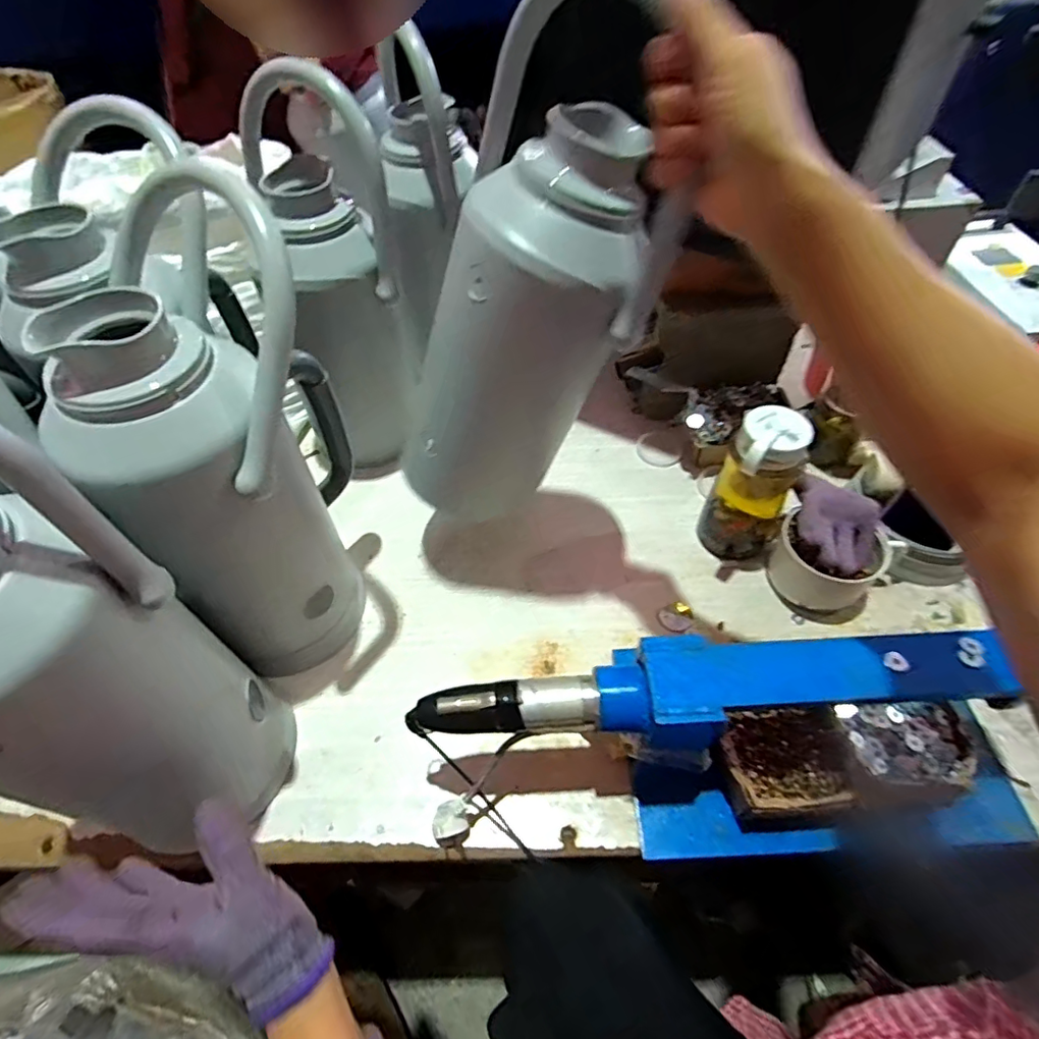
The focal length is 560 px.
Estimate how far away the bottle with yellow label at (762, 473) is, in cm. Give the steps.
Edge pixels: (788, 407), (722, 561)
True size ~ 19.0 cm
Apparent size = sqrt((788 - 722)**2 + (561 - 407)**2) = 168 px
Depth = focal length * true size / apparent size = 560 * 19.0 / 168 = 63.3 cm
